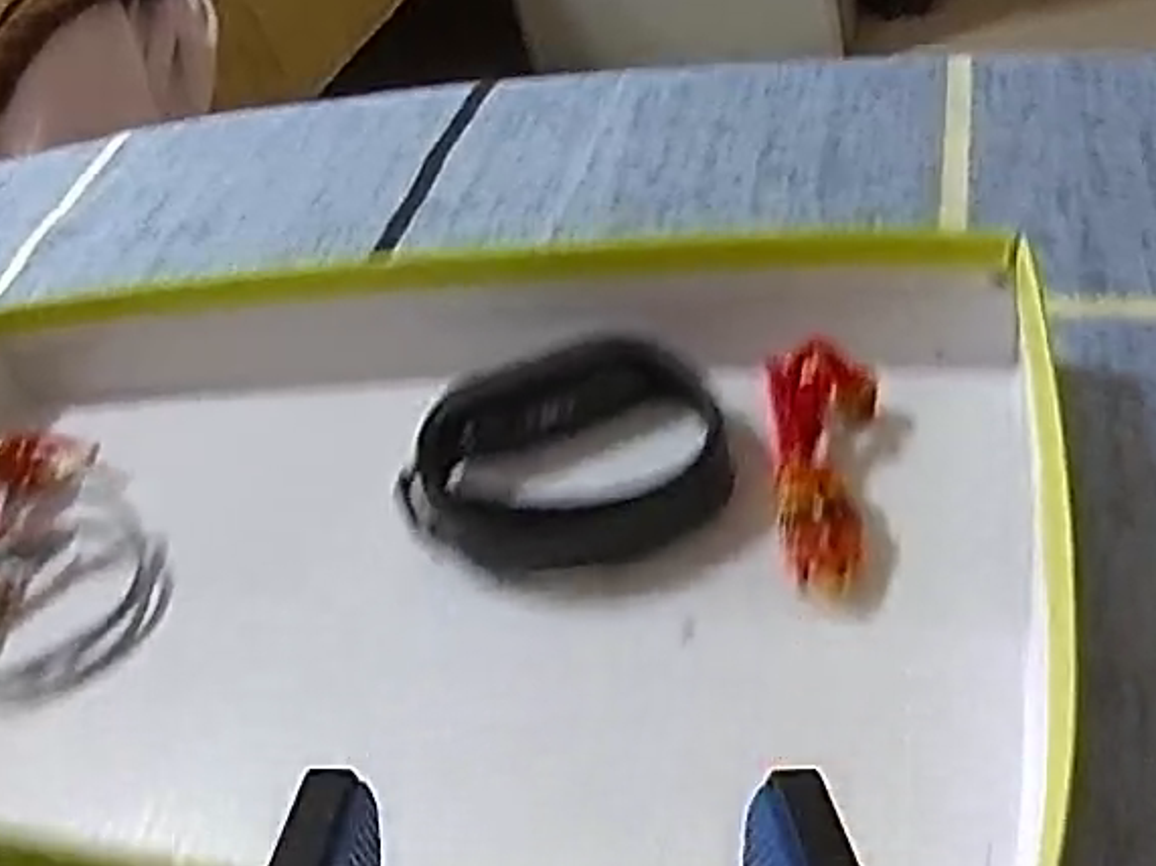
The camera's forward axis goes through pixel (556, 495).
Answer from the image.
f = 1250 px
Query: Give the 3D coordinates of the black wristband relative to the camera origin, in mm, with the axis convention x right, y down, z forward.
Result: (3, -22, 262)
